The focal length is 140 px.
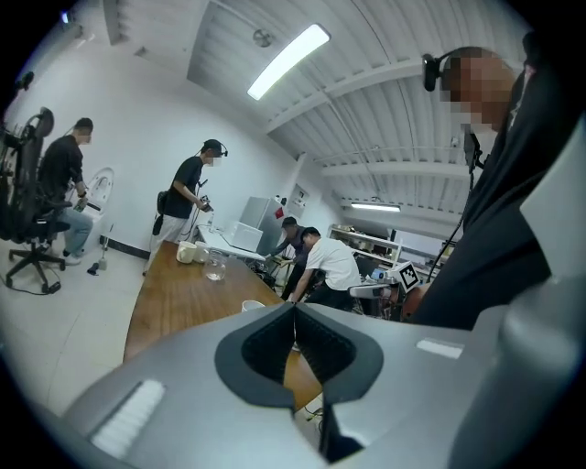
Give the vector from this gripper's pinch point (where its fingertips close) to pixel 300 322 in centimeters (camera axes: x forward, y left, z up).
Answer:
(-1.3, 0.2, -1.8)

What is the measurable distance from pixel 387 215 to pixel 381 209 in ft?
2.958

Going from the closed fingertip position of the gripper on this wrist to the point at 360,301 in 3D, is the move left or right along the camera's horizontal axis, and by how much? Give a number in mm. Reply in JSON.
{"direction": "right", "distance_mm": 173}

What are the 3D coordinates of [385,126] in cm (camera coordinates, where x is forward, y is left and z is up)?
(139.4, -127.0, 144.8)

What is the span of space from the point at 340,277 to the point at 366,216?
337.3 cm

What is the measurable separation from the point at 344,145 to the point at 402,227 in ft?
8.614

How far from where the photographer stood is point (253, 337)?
0.063 metres

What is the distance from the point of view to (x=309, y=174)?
2852 millimetres

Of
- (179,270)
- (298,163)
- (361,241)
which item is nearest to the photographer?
(179,270)

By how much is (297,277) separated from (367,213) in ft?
10.232

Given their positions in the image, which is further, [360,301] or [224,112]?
[224,112]

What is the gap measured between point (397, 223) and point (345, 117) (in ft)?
9.803

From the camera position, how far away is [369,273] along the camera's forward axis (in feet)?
8.440

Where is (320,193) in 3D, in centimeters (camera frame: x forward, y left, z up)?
(321.7, -65.1, 93.8)

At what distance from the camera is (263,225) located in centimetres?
192.5

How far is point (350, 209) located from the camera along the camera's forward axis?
421.9 centimetres

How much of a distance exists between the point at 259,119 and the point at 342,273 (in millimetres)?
2770

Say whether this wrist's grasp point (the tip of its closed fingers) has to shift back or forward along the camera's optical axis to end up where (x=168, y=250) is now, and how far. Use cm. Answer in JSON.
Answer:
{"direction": "forward", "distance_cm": 48.9}

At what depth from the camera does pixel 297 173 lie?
2657 millimetres

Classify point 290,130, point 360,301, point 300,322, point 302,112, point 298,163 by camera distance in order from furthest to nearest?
point 298,163 → point 290,130 → point 302,112 → point 360,301 → point 300,322

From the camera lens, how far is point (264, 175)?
7.816 ft

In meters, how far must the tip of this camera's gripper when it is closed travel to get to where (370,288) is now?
0.274

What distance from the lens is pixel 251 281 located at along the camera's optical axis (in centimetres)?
74.3

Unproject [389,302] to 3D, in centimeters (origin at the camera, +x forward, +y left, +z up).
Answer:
(28.8, -24.7, -18.0)

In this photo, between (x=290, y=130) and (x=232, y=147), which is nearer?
(x=232, y=147)

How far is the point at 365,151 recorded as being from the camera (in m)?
1.960

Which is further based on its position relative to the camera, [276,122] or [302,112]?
[276,122]
